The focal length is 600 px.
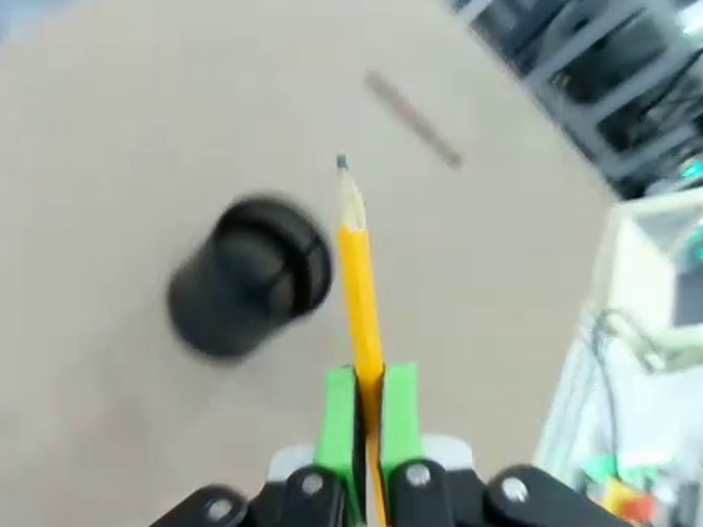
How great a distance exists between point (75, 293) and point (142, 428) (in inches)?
4.04

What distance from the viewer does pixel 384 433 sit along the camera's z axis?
0.125 meters

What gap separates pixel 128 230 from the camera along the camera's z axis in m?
0.423

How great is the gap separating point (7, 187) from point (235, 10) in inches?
11.24

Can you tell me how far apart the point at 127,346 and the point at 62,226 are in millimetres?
97

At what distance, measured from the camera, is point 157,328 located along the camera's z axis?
0.411 meters

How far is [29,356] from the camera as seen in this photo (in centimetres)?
35.5

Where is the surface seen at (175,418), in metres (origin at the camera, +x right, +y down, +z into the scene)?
(-0.122, 0.107, 0.396)

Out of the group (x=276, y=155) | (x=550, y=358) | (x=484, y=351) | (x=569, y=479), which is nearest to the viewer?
(x=276, y=155)

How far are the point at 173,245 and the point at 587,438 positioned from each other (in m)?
0.647

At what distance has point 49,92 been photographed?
418 mm

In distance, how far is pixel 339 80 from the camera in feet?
1.936

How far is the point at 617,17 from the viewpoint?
6.471 feet

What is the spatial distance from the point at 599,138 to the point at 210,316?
2.391 metres

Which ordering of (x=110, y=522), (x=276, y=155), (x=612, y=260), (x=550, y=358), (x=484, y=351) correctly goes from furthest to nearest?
1. (x=612, y=260)
2. (x=550, y=358)
3. (x=484, y=351)
4. (x=276, y=155)
5. (x=110, y=522)

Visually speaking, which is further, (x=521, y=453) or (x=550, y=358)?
(x=550, y=358)

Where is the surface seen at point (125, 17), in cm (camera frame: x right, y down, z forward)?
(-20.1, -21.5, 47.6)

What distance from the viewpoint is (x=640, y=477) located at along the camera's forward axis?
2.513ft

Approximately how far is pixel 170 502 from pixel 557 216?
0.550 m

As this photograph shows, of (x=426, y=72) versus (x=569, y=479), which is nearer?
(x=426, y=72)

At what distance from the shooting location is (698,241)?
2.613 m

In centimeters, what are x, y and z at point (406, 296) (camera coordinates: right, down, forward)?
(4.9, 3.0, 54.2)

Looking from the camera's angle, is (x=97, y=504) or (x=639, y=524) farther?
(x=639, y=524)
